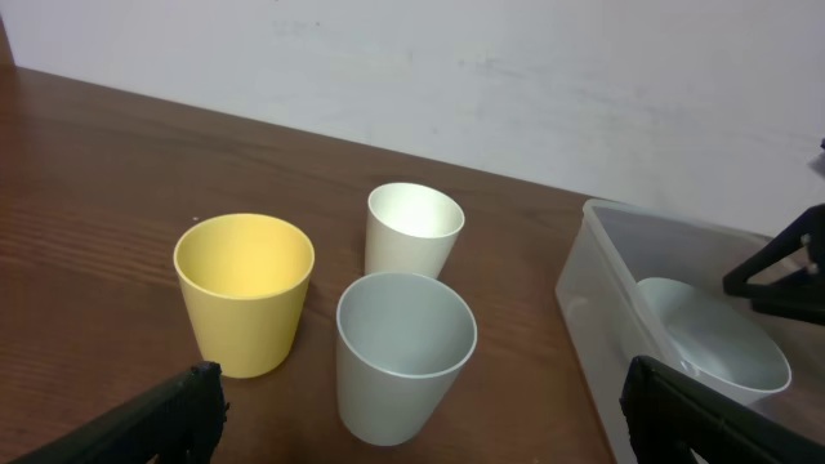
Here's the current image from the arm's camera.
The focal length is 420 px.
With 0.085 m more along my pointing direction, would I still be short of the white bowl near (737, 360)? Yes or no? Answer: Yes.
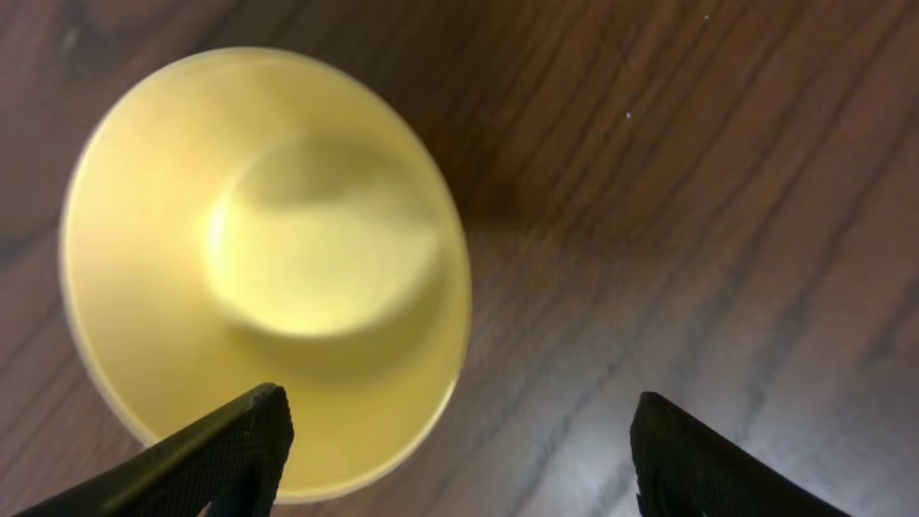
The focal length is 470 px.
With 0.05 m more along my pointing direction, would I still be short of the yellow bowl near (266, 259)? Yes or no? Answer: Yes.
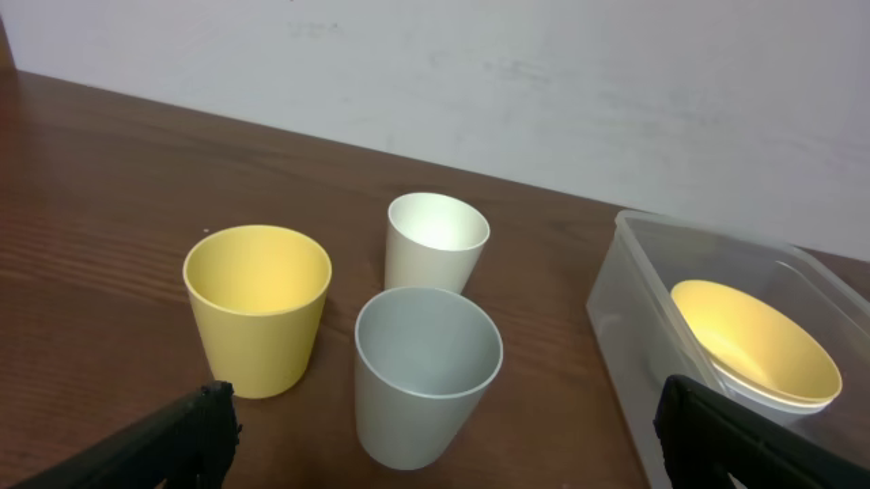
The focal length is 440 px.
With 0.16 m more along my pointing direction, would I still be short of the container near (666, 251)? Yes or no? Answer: Yes.
